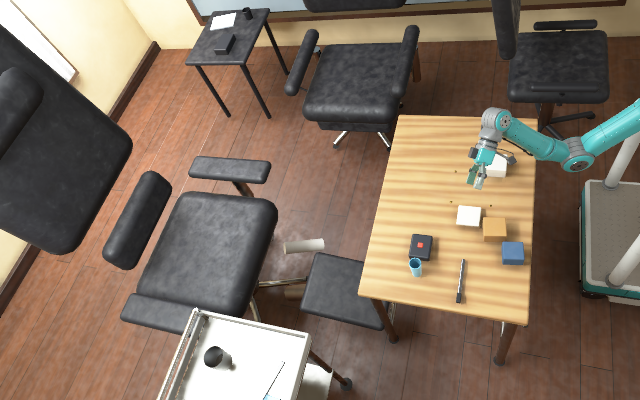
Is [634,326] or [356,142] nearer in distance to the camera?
[634,326]

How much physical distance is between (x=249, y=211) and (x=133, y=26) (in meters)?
2.814

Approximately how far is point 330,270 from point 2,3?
283.1 centimetres

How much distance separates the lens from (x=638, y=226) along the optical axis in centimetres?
210.5

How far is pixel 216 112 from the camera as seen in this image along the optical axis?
3.660 metres

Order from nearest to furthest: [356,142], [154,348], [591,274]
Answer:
[591,274], [154,348], [356,142]

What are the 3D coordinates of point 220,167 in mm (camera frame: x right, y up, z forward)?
(-500, 163, 2240)

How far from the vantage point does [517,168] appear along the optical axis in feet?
5.925

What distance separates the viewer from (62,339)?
2901 millimetres

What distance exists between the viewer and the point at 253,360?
161.1 centimetres

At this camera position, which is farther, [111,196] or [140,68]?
[140,68]

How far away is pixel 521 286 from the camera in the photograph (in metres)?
1.565

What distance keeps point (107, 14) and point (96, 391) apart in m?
2.973

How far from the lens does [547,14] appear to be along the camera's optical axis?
300.3cm

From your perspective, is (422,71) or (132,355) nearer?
(132,355)

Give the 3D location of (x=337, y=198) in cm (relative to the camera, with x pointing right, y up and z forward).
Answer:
(11.4, 1.0, 291.6)

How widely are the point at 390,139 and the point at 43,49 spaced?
257.4 centimetres

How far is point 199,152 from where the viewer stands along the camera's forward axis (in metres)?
3.469

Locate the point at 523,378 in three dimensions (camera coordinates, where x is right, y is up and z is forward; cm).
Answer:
(96.5, -84.7, 211.5)

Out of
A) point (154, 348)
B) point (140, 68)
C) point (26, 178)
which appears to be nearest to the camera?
point (26, 178)

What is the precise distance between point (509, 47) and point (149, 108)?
118.82 inches

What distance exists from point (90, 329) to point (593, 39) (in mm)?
3380

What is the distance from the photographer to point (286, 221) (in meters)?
2.926
